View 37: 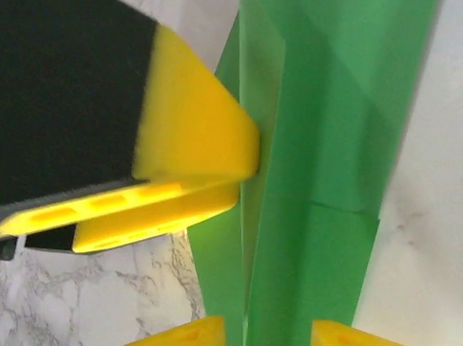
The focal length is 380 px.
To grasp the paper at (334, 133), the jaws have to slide right.
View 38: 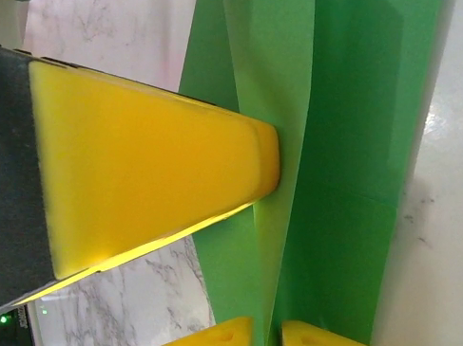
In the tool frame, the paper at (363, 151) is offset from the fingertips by 0.8 inches to the right, 1.8 inches up and 0.5 inches forward.
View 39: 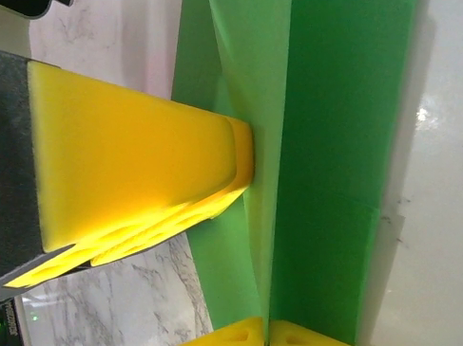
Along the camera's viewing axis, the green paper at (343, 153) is 3.3 inches out.
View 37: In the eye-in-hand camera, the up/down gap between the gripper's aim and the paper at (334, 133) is 1.5 inches up.
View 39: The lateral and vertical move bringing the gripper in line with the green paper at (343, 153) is 0.7 inches to the right and 1.8 inches up.
